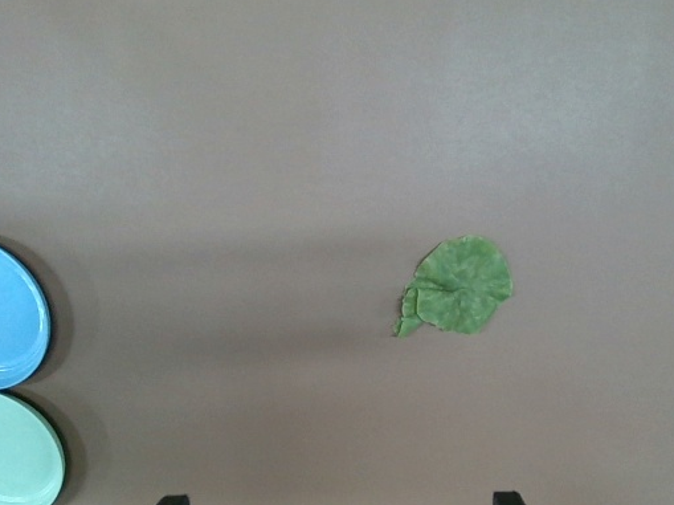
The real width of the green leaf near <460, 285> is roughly 11.8 cm.
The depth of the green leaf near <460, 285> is 58.0 cm.
